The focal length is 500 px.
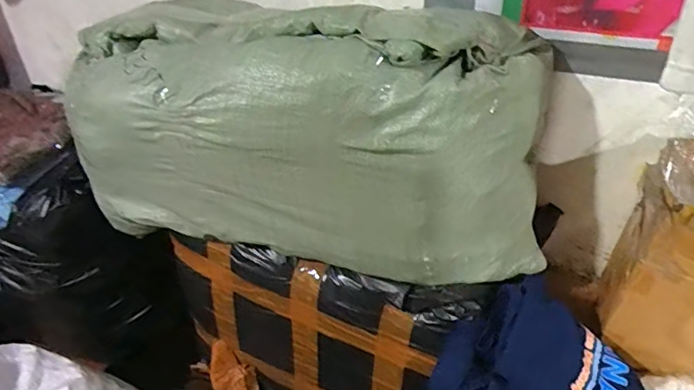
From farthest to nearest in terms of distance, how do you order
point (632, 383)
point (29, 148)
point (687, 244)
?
1. point (29, 148)
2. point (632, 383)
3. point (687, 244)

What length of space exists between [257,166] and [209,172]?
2.83 inches

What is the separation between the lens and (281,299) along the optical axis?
0.77m

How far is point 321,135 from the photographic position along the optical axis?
22.28 inches

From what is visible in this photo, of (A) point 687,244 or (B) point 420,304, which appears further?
(B) point 420,304

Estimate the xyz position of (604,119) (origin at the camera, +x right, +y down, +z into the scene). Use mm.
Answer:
(367, -107, 705)

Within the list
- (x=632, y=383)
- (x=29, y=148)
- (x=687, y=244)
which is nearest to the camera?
(x=687, y=244)

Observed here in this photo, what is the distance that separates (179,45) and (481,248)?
46.1 cm

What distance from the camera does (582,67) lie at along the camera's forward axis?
671 mm

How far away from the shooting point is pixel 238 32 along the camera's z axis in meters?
0.62

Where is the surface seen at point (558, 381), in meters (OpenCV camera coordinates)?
(0.252, 0.223, 0.604)

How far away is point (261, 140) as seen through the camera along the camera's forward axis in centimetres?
58.7

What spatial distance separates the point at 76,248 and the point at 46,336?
0.24 m

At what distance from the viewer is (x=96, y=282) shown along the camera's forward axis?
0.98 meters

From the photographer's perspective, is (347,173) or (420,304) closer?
(347,173)

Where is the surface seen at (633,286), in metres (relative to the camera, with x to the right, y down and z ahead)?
(0.354, 0.113, 0.617)

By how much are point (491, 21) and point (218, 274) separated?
0.55 m

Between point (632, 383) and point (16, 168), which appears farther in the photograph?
point (16, 168)

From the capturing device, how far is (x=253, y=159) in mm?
608

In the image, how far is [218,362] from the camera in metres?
0.93

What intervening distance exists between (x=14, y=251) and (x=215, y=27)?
572 millimetres

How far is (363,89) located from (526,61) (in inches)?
8.12

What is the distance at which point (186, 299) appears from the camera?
3.481ft
